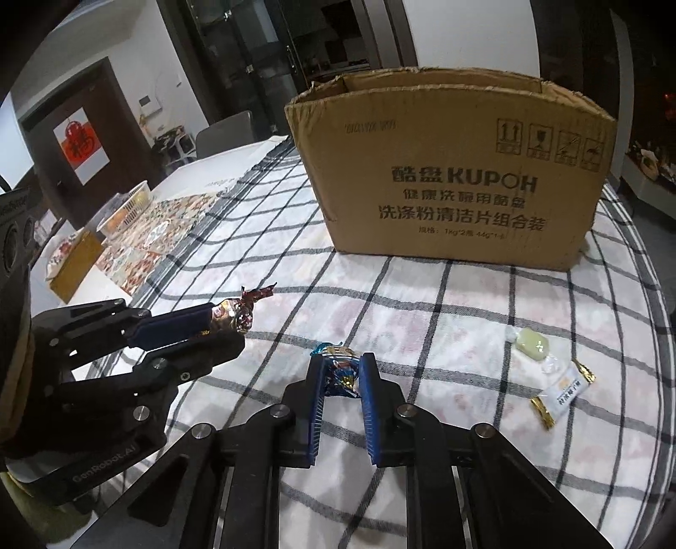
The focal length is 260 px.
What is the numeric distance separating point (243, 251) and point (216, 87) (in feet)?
6.49

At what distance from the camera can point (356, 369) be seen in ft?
0.39

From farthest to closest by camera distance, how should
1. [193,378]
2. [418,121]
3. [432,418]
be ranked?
[418,121] → [193,378] → [432,418]

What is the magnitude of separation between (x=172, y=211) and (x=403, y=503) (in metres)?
0.70

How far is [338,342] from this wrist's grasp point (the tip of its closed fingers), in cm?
6.9

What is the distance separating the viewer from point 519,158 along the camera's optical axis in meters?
0.12

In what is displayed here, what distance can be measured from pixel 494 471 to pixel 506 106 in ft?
0.55

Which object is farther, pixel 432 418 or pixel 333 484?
pixel 333 484

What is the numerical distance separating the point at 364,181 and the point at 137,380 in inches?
7.17

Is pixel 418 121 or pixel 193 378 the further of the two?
pixel 418 121

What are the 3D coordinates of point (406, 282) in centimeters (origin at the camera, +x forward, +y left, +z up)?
(21.7, -5.5, 0.7)

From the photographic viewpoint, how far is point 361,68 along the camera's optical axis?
2248mm

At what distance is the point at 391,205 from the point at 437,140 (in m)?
0.07

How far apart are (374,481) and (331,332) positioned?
0.12 metres

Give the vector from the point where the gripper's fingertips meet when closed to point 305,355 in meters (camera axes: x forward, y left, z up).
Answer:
(0.069, 0.030, -0.014)

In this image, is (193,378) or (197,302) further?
(197,302)

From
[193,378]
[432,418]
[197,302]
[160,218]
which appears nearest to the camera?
[432,418]

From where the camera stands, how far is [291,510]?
123 millimetres

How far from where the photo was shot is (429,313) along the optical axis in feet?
0.64

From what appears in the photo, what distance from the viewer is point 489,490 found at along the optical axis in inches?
1.70

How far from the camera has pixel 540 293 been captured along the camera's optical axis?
0.17m

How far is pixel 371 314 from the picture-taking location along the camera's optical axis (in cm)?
20.6

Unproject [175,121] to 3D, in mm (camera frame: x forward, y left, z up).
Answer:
(1552, 1445, 1469)

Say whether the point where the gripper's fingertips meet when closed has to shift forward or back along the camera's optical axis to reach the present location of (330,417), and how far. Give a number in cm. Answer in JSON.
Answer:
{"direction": "forward", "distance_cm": 3.3}

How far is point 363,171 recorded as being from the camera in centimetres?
17.0

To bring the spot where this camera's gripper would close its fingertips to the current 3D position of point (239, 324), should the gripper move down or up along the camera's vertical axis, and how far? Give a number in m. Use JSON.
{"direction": "up", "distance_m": 0.019}

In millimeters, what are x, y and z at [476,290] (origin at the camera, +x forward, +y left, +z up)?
(194, -110, 0)
